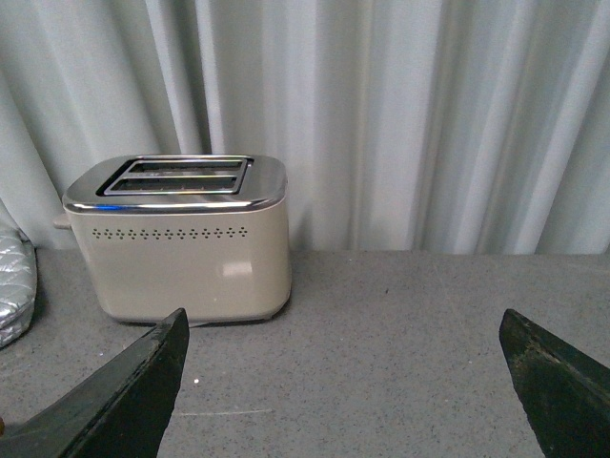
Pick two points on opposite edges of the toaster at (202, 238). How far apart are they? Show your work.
Physical span ≈ 23.5 cm
Opposite edges: (78, 244), (287, 235)
Span in the image = √((287 − 78)² + (244 − 235)²) = 209 px
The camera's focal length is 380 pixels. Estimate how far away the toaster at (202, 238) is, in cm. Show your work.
Depth = focal length × physical span ÷ span in the image = 380 × 23.5 ÷ 209 = 42.7 cm
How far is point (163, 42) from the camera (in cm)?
49.2
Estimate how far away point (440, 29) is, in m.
0.469
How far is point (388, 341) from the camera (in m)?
0.465
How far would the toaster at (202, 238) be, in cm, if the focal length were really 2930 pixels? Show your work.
Depth = focal length × physical span ÷ span in the image = 2930 × 23.5 ÷ 209 = 329.4 cm
